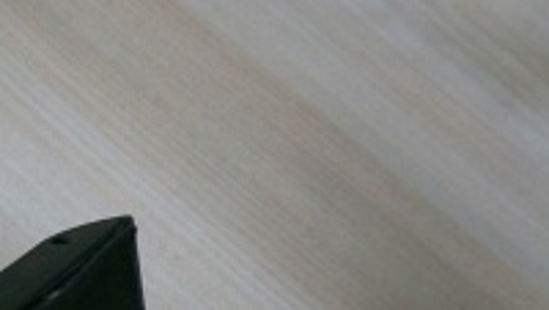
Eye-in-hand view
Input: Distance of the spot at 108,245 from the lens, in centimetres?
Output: 8.6 cm.
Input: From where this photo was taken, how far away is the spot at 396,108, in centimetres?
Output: 16.8 cm.
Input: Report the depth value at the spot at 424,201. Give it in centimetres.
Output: 16.2 cm.
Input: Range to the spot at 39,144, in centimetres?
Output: 18.9 cm.
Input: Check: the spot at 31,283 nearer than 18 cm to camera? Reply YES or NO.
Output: YES.
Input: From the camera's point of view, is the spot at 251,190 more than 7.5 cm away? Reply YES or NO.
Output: YES.
